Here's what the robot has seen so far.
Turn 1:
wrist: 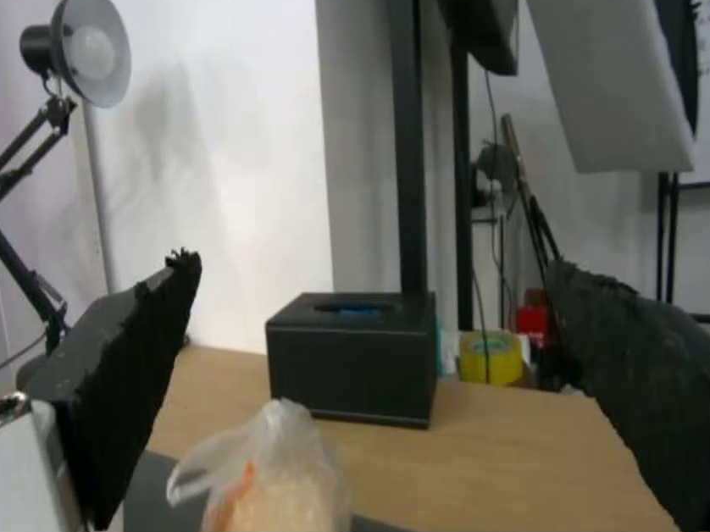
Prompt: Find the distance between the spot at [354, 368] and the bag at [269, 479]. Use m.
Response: The straight-line distance between the spot at [354, 368] and the bag at [269, 479] is 0.234 m.

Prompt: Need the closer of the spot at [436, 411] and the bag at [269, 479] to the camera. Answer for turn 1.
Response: For the spot at [436, 411] versus the bag at [269, 479], closer to the camera is the bag at [269, 479].

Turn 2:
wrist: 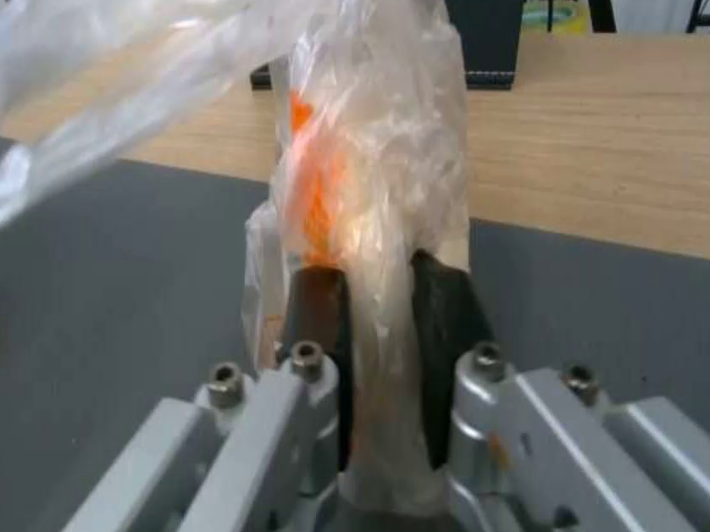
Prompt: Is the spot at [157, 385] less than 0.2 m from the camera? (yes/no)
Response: yes

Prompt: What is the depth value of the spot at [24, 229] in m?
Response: The depth of the spot at [24, 229] is 0.193 m.

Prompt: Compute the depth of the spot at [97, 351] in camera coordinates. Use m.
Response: The spot at [97, 351] has a depth from the camera of 0.138 m.

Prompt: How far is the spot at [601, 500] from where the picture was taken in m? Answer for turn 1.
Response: The spot at [601, 500] has a depth from the camera of 0.354 m.

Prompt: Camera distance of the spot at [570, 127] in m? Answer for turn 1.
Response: Relative to the camera, the spot at [570, 127] sits at a depth of 1.604 m.

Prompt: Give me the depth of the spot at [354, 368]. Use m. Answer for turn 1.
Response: The distance between the camera and the spot at [354, 368] comes out to 0.481 m.

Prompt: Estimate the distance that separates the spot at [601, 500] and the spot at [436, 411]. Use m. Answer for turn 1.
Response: The direct distance between the spot at [601, 500] and the spot at [436, 411] works out to 0.184 m.

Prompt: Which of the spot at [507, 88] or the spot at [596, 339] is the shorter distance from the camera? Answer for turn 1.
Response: Of the spot at [507, 88] and the spot at [596, 339], the shallower in depth is the spot at [596, 339].

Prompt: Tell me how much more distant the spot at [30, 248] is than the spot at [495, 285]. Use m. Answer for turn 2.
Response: From the viewpoint, the spot at [30, 248] is farther than the spot at [495, 285] by approximately 0.035 m.

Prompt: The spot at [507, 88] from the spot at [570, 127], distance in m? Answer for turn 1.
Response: The 3D distance between the spot at [507, 88] and the spot at [570, 127] comes to 0.982 m.

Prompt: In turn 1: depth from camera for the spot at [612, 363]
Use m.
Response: The distance between the camera and the spot at [612, 363] comes out to 0.096 m.

